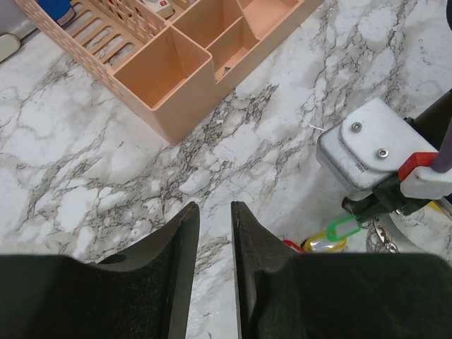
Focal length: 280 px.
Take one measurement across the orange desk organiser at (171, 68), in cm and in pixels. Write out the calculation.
Physical span: about 13.0 cm
Edges: (168, 19), (168, 141)
Span in pixels = 141 - 19 = 122 px
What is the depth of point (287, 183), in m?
0.324
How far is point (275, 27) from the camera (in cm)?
33.9
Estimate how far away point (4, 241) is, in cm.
31.8
